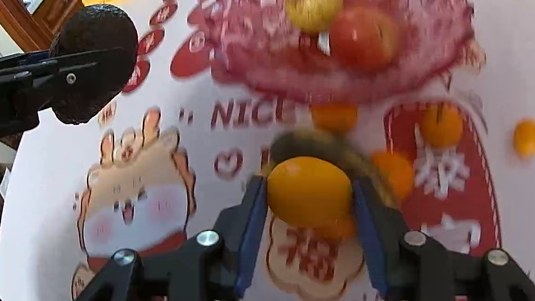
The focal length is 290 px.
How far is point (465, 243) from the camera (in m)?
0.194
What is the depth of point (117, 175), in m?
0.271
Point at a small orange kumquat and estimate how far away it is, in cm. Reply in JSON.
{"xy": [309, 190], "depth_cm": 10.6}
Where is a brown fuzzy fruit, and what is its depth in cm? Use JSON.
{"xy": [97, 30], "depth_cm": 11.3}
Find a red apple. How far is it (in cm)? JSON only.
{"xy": [365, 40], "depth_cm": 25.6}
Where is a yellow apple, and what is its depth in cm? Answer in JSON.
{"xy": [314, 3], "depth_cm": 29.0}
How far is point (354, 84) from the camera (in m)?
0.272
